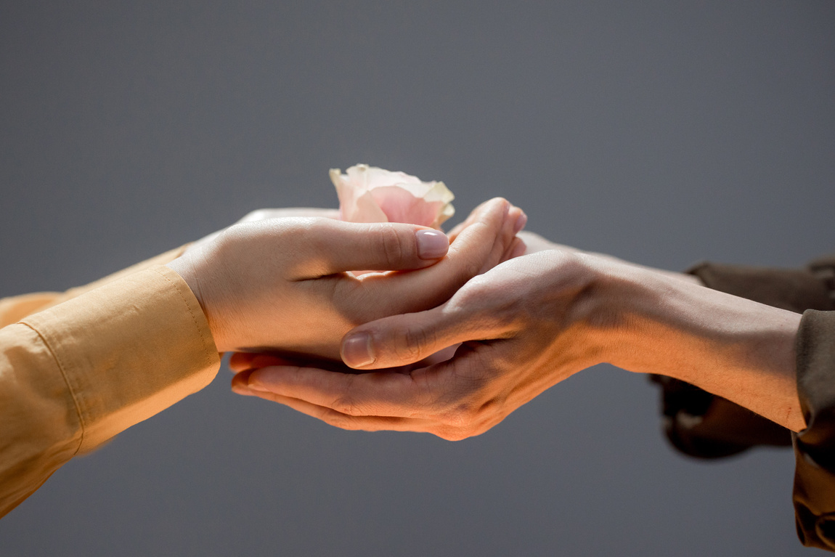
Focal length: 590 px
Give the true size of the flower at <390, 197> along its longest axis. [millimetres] Around 55 mm
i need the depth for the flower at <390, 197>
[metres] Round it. Around 0.26 m
